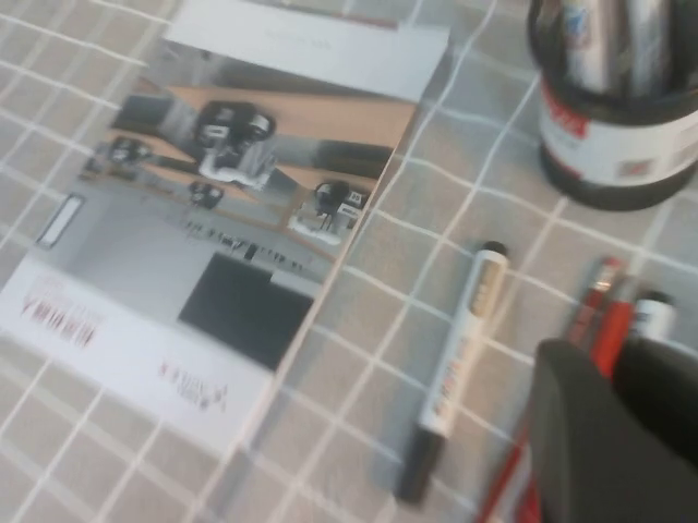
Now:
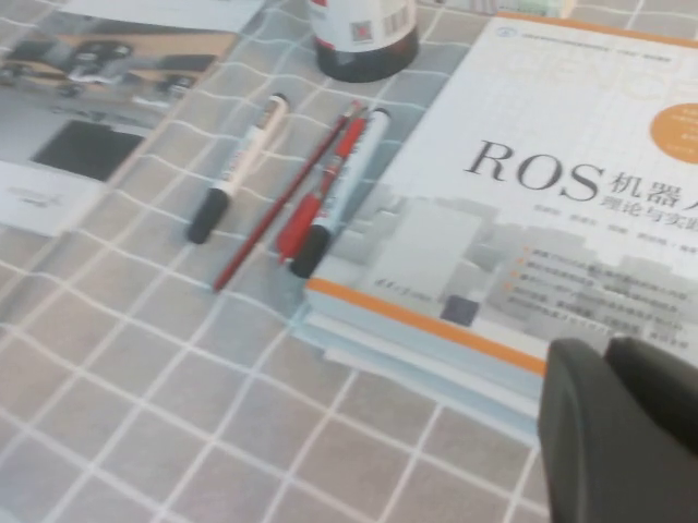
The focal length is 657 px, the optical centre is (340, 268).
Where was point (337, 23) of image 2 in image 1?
[597, 158]
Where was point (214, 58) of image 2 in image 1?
[389, 152]
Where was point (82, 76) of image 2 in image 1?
[216, 171]
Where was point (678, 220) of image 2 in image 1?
out of view
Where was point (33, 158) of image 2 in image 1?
[182, 318]
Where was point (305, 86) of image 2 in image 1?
[531, 218]
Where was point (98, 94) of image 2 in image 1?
[242, 207]
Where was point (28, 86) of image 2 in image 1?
[151, 182]
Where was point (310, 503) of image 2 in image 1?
out of view
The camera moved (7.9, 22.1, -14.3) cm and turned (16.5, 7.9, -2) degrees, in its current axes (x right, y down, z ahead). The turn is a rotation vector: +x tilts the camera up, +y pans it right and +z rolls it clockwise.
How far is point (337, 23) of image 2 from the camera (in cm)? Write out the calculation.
In image 1: (597, 158)
Lens distortion: small
Corrected for the turn = (597, 158) rotated by (-16.5, -7.9, 2) degrees = (496, 357)
Shift in y = 357 − 23 = 334 px
Pixels from centre = 357 − 268 = 89 px
Depth = (focal length × move down − pixels from centre × move ahead) / shift = (657 × 22.1 − 89 × (-14.3)) / 334 = (14519.7 − (-1272.7)) / 334 = 15792.4 / 334 = 47.3 cm
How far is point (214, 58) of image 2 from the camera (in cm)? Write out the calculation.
In image 1: (389, 152)
Lens distortion: small
Corrected for the turn = (389, 152) rotated by (-16.5, -7.9, 2) degrees = (298, 343)
Shift in y = 343 − 58 = 285 px
Pixels from centre = 343 − 268 = 75 px
Depth = (focal length × move down − pixels from centre × move ahead) / shift = (657 × 22.1 − 75 × (-14.3)) / 285 = (14519.7 − (-1072.5)) / 285 = 15592.2 / 285 = 54.7 cm
